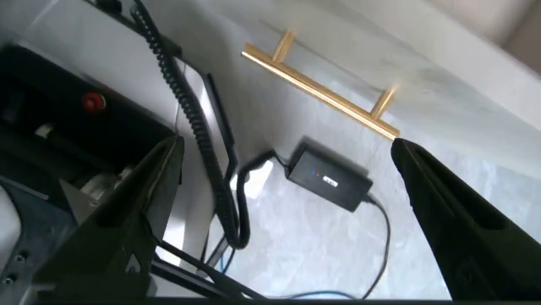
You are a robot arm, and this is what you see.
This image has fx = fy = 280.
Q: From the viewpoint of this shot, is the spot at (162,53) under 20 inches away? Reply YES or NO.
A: YES
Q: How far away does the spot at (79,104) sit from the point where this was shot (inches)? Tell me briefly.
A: That's 15.9 inches.
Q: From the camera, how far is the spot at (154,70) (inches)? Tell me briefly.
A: The camera is 15.6 inches from the spot at (154,70).
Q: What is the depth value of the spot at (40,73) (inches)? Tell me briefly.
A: It's about 15.4 inches away.
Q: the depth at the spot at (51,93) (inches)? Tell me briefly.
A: I'd say 15.7 inches.
